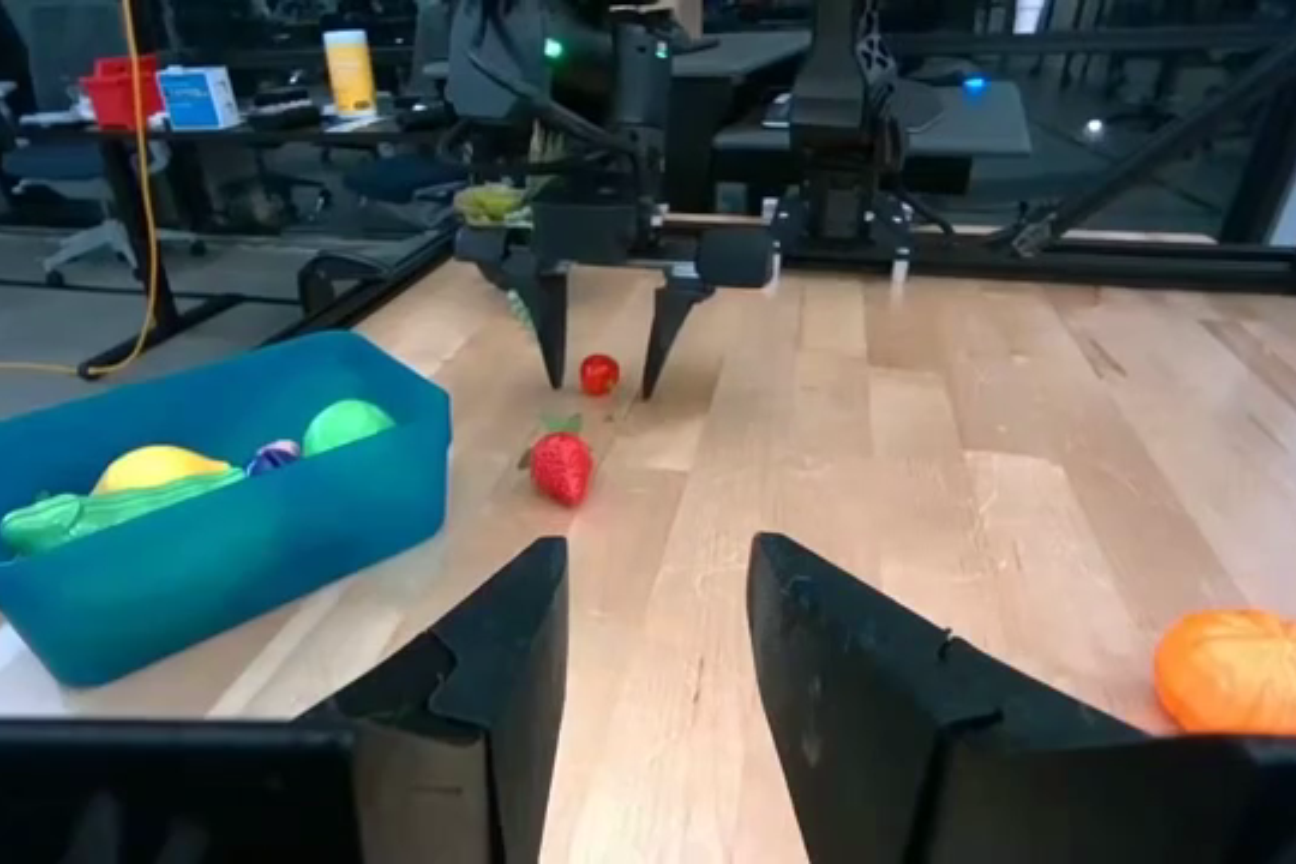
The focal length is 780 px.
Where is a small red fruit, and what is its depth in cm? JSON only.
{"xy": [560, 454], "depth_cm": 37.9}
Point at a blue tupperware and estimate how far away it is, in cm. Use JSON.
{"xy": [162, 579], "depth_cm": 28.7}
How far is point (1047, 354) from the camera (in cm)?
51.6
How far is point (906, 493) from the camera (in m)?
0.380
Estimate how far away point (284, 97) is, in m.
2.212
